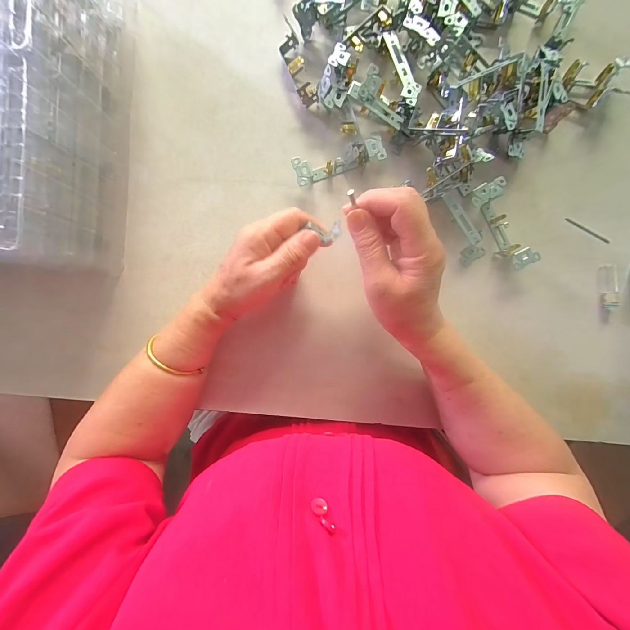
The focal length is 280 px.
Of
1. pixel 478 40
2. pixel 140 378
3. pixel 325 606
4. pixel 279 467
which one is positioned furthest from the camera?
pixel 478 40

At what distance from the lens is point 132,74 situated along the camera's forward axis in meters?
0.338

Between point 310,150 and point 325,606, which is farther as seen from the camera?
point 310,150

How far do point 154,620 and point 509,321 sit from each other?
1.370ft

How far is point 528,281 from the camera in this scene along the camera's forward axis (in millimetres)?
345

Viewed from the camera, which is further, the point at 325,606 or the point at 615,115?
the point at 615,115

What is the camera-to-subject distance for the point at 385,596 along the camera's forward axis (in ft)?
0.532

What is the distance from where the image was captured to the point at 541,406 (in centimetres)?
35.8

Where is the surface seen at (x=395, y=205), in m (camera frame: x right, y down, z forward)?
(0.061, -0.082, 0.210)

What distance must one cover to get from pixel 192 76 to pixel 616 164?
20.88 inches

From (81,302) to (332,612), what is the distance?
406mm

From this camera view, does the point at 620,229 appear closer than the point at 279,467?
No

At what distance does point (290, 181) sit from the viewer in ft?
1.122

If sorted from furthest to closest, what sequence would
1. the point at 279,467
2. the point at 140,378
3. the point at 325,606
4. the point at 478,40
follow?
the point at 478,40, the point at 140,378, the point at 279,467, the point at 325,606

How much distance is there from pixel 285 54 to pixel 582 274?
0.452 metres

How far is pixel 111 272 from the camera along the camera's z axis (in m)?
0.347

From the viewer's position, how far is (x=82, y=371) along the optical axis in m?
0.349

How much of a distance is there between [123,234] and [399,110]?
0.357 m

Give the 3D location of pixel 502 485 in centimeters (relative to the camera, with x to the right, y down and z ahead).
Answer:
(18.5, 16.8, 27.5)

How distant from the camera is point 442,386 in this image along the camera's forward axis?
0.286 m

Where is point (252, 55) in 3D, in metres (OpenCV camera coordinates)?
(-0.076, -0.314, 0.339)

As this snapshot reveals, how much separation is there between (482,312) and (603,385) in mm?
175

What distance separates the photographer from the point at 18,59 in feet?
0.760
